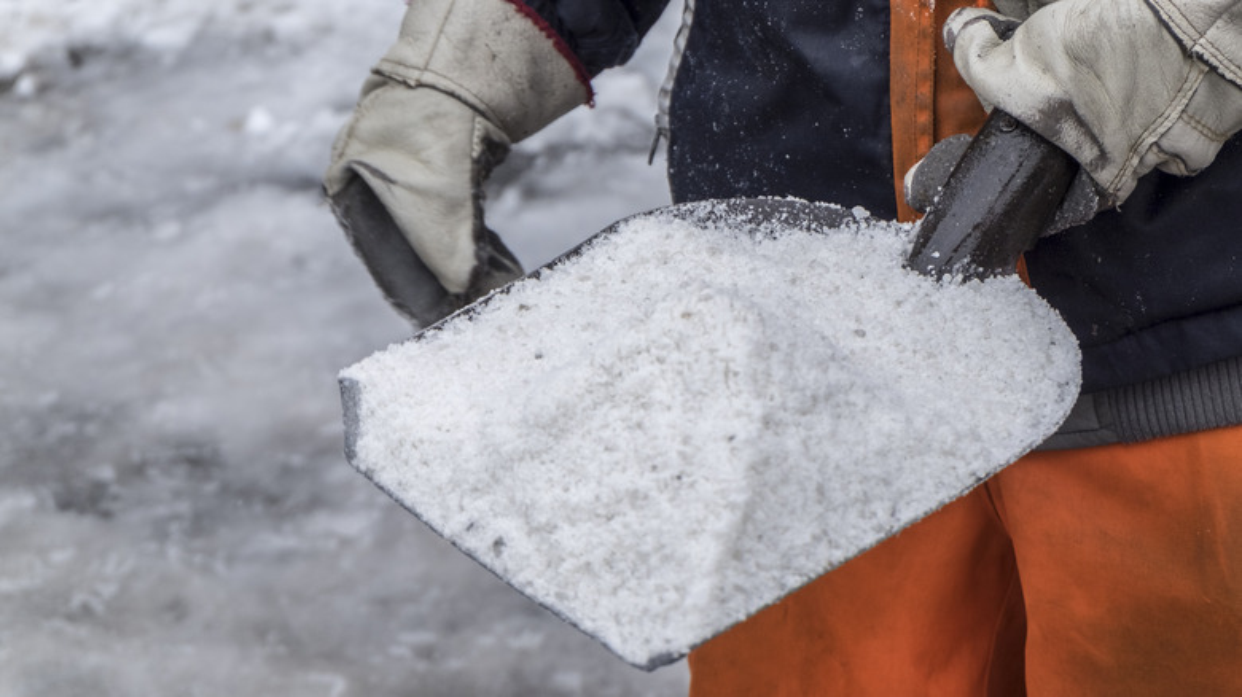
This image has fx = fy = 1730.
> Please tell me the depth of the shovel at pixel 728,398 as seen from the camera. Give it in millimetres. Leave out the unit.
765
